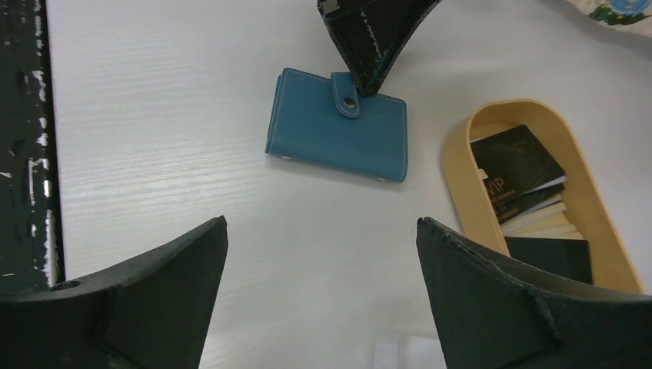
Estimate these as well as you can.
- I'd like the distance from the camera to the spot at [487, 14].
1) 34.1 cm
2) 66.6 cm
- 1
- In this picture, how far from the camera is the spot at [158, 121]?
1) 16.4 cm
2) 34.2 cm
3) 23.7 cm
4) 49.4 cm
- 3
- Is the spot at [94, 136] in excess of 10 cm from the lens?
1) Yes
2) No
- 1
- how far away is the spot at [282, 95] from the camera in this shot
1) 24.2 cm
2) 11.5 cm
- 1
